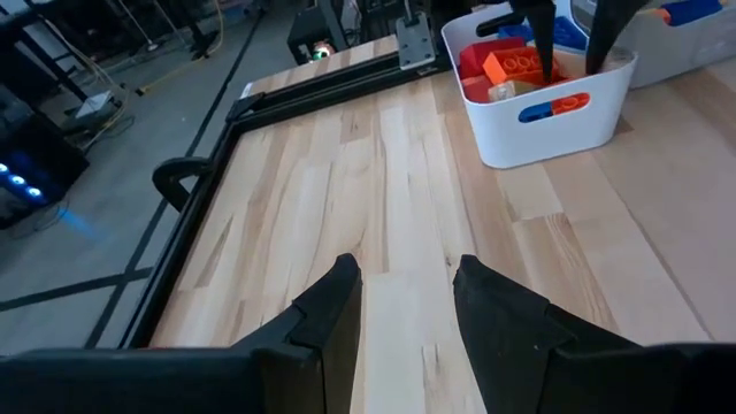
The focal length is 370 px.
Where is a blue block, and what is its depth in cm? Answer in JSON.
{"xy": [535, 113], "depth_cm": 32.1}
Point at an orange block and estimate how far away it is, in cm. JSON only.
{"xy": [576, 101], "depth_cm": 31.6}
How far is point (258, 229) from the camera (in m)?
0.430
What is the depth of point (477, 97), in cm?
37.2
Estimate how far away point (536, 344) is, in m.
0.061
